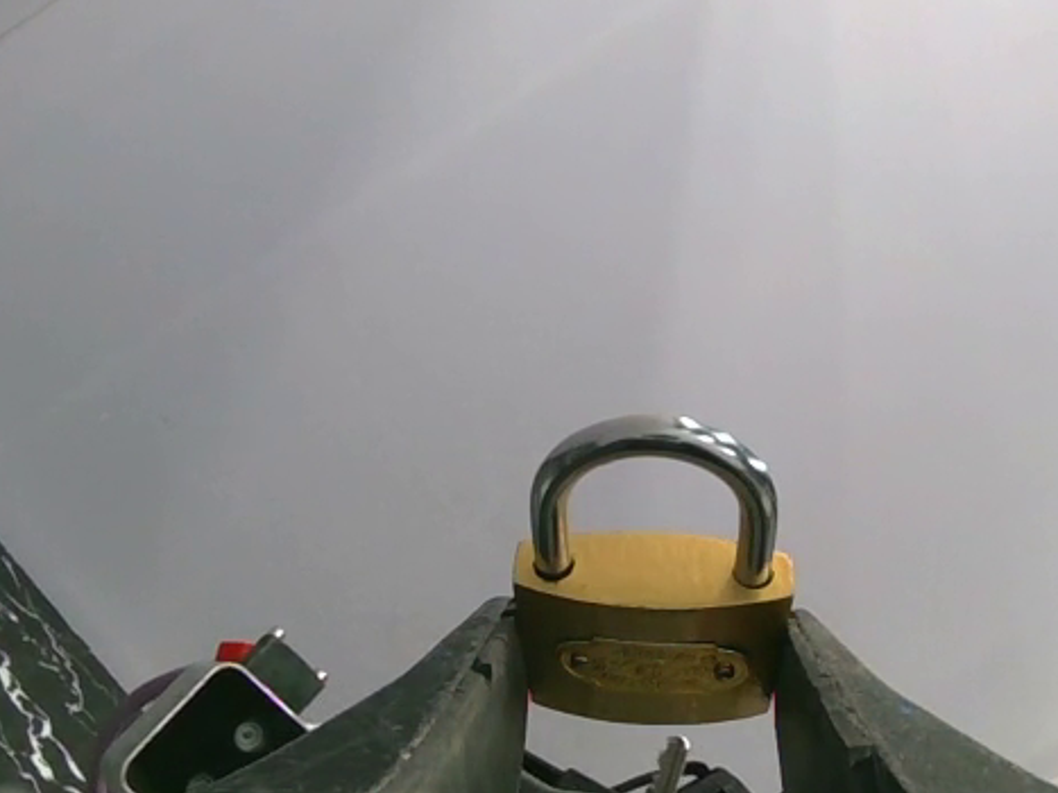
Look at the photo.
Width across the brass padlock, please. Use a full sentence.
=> The breadth of the brass padlock is about 3.7 centimeters.
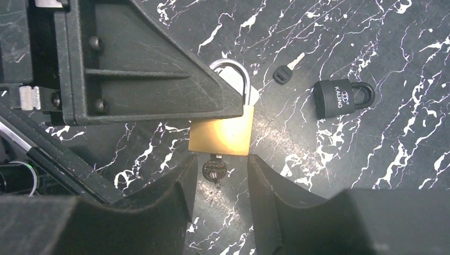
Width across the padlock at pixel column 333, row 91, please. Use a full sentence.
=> The breadth of the padlock at pixel column 333, row 91 is about 5.2 centimeters.
